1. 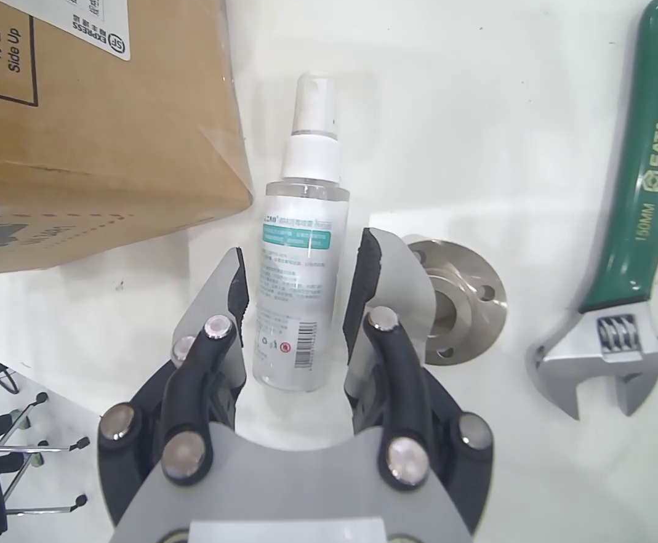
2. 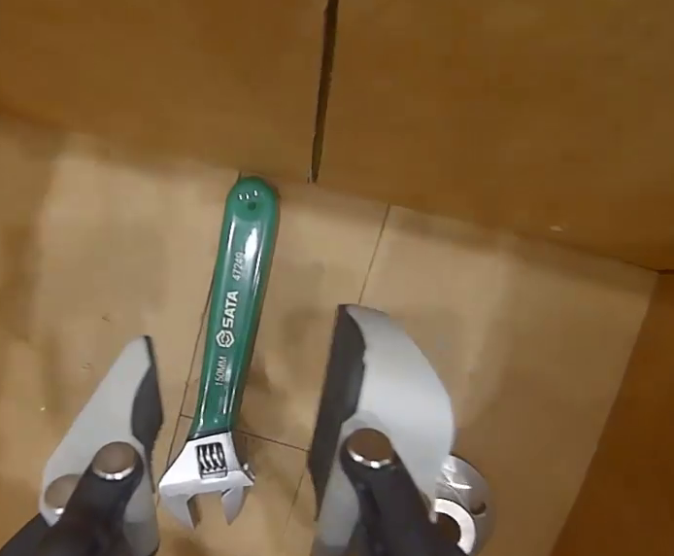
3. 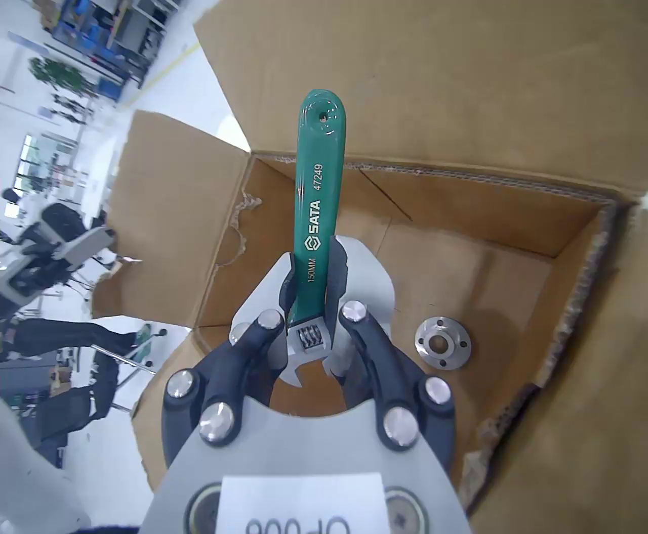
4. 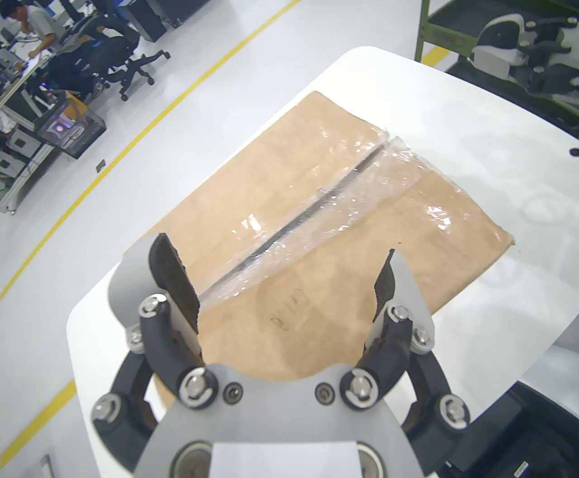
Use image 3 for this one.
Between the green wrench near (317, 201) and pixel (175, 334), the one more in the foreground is the green wrench near (317, 201).
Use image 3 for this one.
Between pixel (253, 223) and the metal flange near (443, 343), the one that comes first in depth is the metal flange near (443, 343).
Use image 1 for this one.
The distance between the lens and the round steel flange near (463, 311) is 0.117 m.
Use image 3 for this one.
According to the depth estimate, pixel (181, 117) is 2.613 m from the camera.
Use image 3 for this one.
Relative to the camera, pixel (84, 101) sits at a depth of 4.202 m.
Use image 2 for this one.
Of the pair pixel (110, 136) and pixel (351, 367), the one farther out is pixel (110, 136).
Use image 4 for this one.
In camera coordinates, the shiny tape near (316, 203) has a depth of 0.195 m.
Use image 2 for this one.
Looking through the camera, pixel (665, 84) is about 0.077 m away.
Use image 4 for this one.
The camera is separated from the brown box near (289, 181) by 0.213 m.
